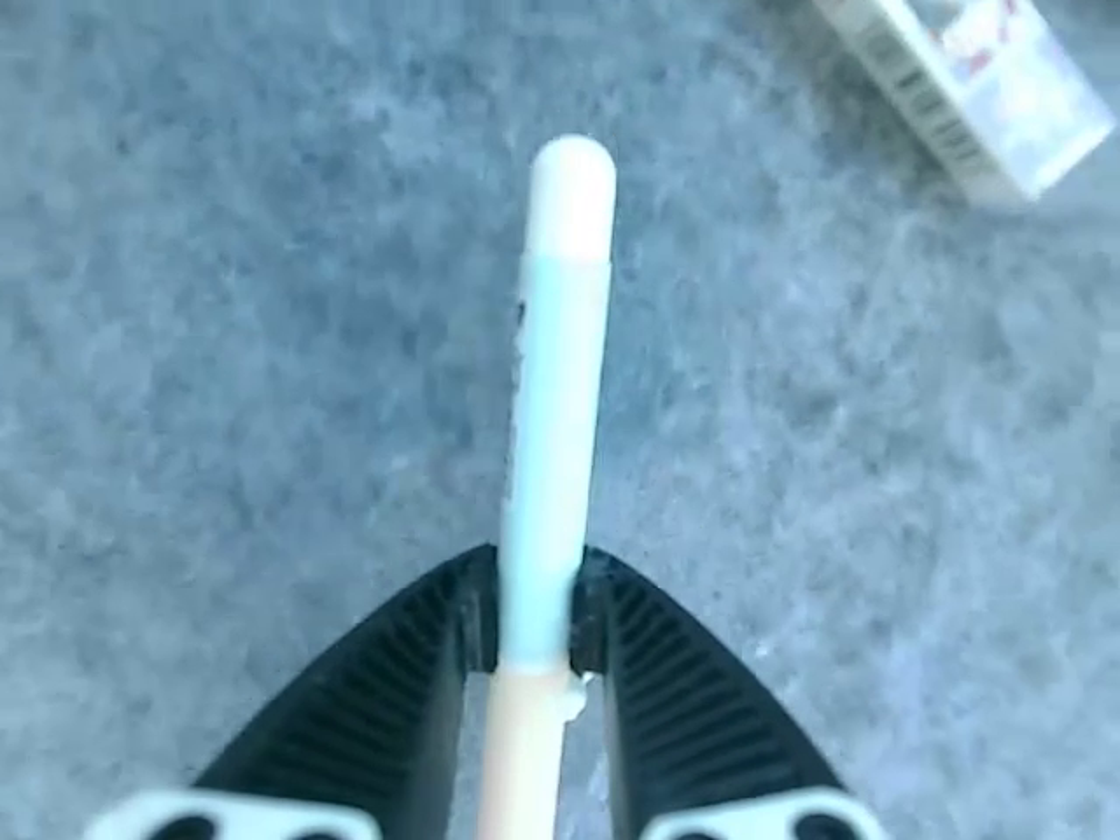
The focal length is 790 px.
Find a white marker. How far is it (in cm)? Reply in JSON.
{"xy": [566, 266], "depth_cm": 10.8}
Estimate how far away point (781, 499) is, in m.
0.141
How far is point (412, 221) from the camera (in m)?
0.133
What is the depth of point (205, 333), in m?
0.138
